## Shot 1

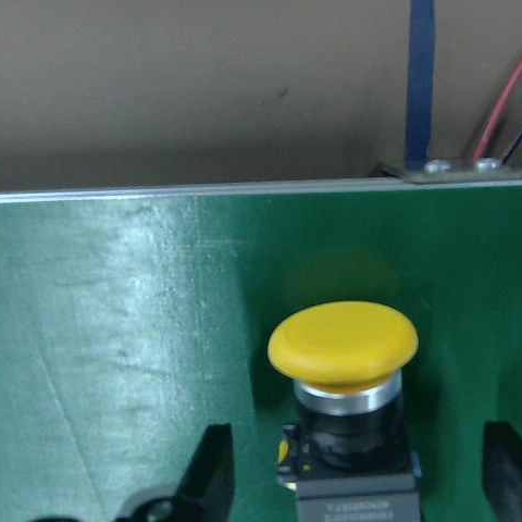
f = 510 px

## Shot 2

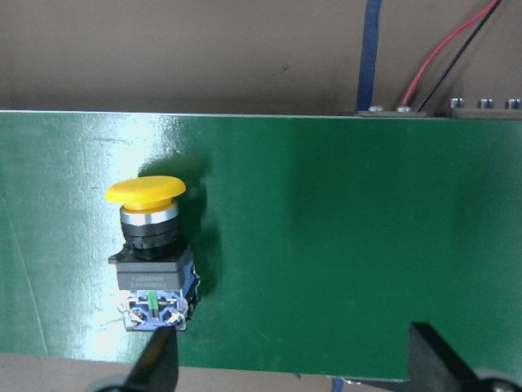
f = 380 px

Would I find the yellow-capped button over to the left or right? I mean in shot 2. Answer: left
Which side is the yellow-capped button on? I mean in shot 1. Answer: right
